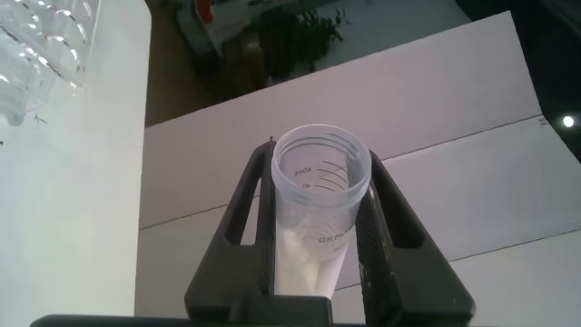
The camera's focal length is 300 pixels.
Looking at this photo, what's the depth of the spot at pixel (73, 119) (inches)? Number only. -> 12.3
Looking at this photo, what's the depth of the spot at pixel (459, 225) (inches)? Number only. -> 40.3
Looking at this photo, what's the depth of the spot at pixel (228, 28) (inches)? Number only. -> 136.3
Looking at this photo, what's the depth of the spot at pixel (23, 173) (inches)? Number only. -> 9.6
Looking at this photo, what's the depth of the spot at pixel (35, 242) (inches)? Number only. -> 9.3
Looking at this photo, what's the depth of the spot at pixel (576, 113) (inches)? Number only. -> 105.0
